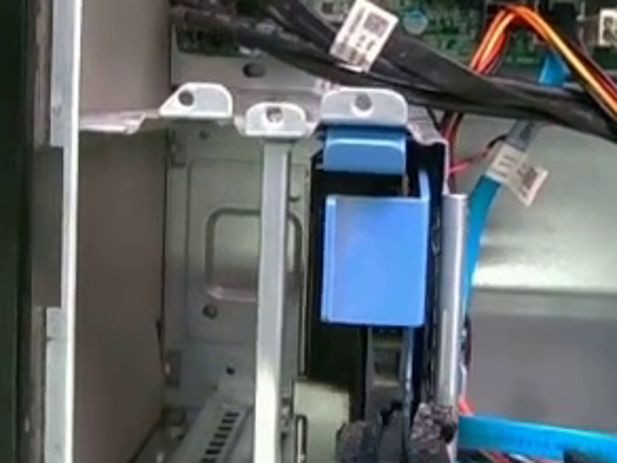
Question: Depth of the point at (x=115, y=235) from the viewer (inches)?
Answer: About 10.5in from the camera.

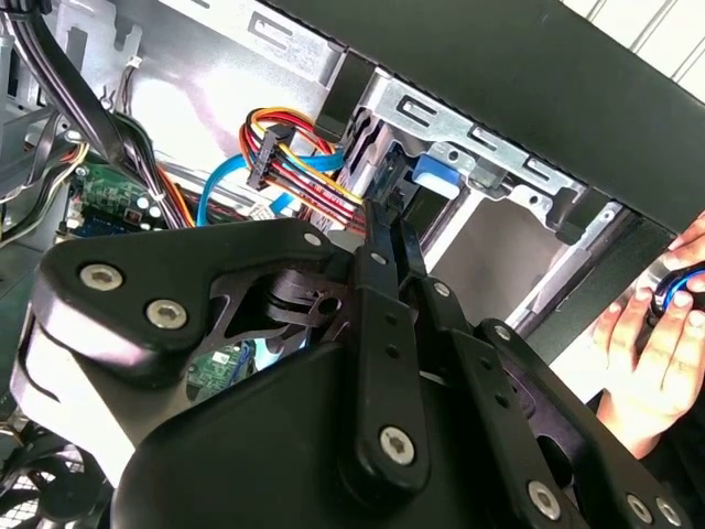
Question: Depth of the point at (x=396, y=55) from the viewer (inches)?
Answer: About 4.7in from the camera.

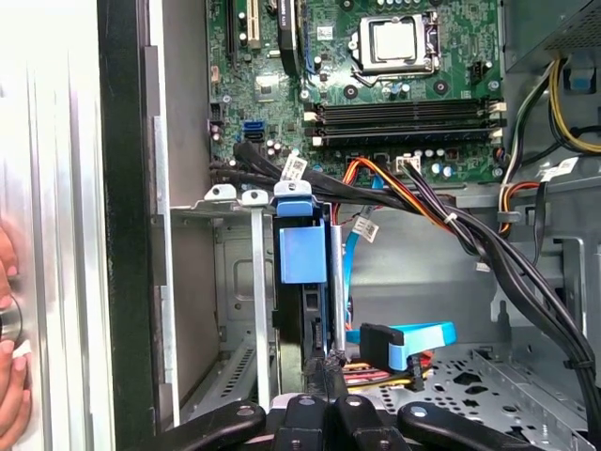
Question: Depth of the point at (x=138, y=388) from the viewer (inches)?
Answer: About 6.3in from the camera.

